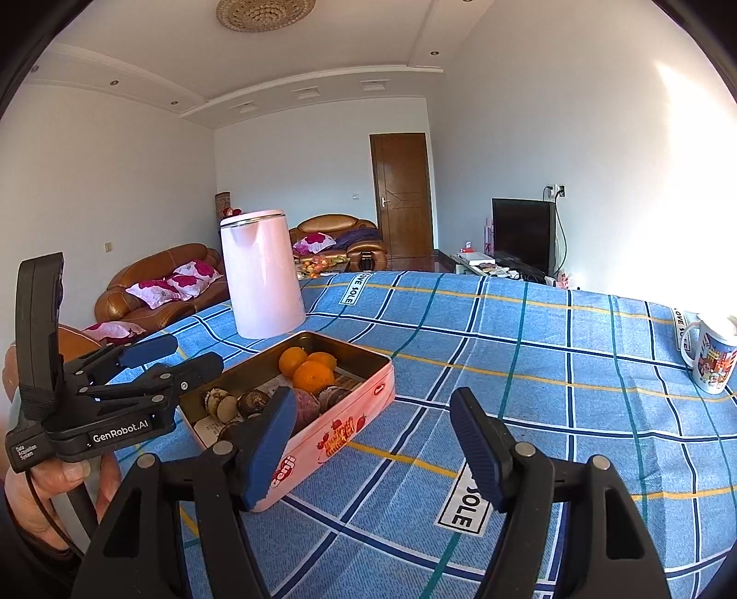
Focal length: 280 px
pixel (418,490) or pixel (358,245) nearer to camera Pixel (418,490).
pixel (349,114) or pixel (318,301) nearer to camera Pixel (318,301).
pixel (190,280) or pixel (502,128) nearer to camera Pixel (502,128).
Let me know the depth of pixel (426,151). 12.8 feet.
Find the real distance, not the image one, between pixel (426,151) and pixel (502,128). 7.9 feet.
